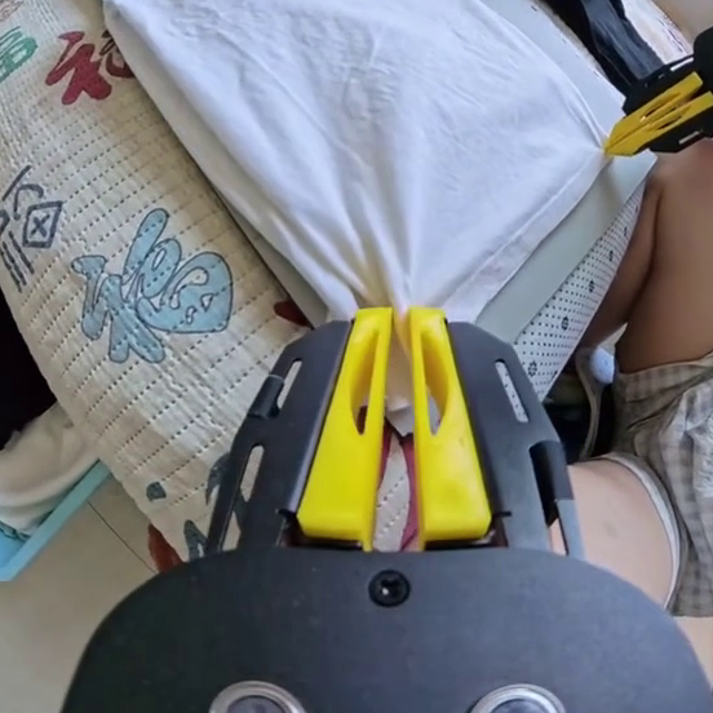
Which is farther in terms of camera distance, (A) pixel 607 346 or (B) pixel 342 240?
(A) pixel 607 346

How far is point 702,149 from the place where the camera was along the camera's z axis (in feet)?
0.96

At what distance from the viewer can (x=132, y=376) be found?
0.683 ft

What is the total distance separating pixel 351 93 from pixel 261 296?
16.0cm

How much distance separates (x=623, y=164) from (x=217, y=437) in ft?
1.64

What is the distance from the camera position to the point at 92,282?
205 mm

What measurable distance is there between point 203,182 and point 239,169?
35 mm

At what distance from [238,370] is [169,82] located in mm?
217

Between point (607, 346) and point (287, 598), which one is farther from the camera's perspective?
point (607, 346)

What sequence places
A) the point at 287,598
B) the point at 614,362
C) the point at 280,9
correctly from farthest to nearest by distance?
the point at 614,362 > the point at 280,9 > the point at 287,598

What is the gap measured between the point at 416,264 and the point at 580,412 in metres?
0.56

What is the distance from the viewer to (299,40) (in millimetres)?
210

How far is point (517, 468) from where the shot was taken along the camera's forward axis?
0.229 ft

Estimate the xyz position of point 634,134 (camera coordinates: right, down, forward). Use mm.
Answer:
(264, -206, 235)

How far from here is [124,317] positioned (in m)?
0.21

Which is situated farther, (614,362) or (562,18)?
(614,362)

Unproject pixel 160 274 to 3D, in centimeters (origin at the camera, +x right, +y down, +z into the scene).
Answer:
(-12.7, -4.8, 21.2)

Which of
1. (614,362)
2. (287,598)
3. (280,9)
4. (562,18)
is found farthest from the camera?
(614,362)

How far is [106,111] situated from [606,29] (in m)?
0.80

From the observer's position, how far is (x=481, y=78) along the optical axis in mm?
254

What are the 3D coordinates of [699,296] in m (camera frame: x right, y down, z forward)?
(0.503, -0.070, 0.374)

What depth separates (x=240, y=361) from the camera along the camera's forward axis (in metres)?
0.22

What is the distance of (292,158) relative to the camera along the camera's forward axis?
0.679ft
